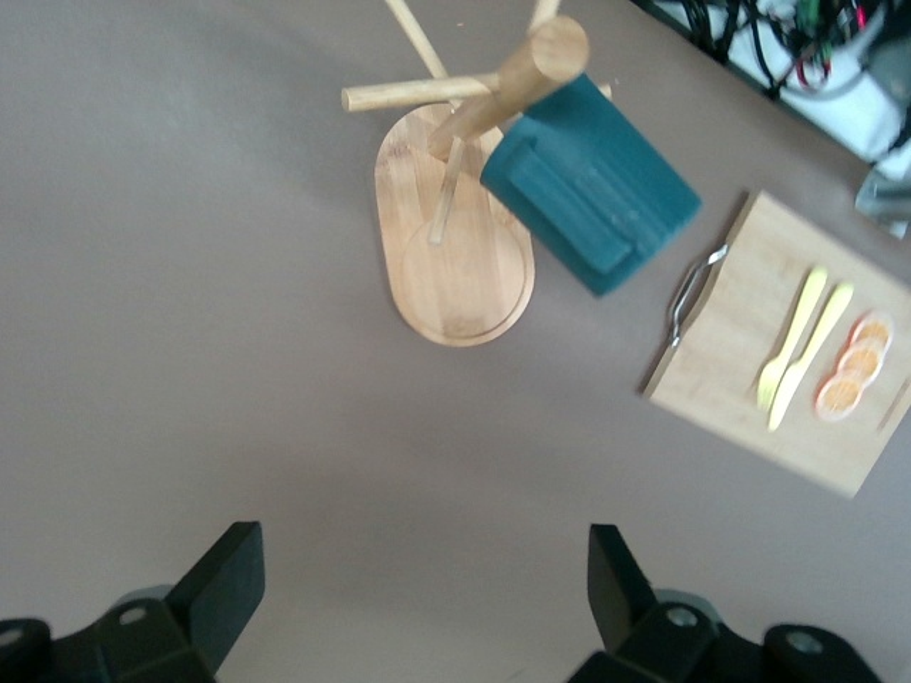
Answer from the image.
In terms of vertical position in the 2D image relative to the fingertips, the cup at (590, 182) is further up.
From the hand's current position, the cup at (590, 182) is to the right.
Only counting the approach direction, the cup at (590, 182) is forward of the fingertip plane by 0.106 m.
